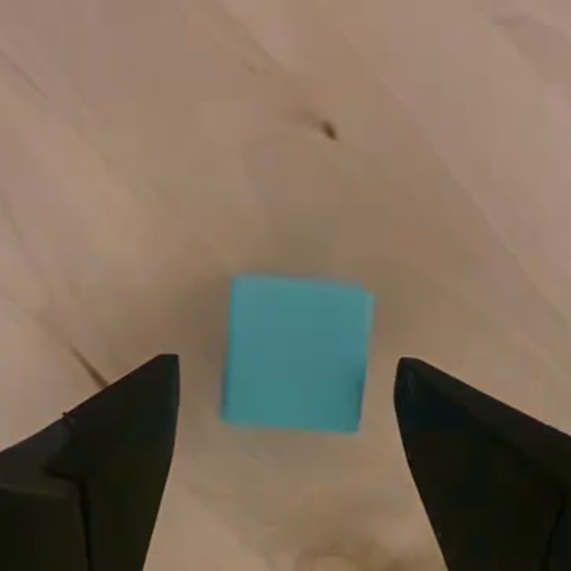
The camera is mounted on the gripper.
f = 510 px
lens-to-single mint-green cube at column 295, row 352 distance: 11.1cm
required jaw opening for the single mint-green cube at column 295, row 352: 3.1cm
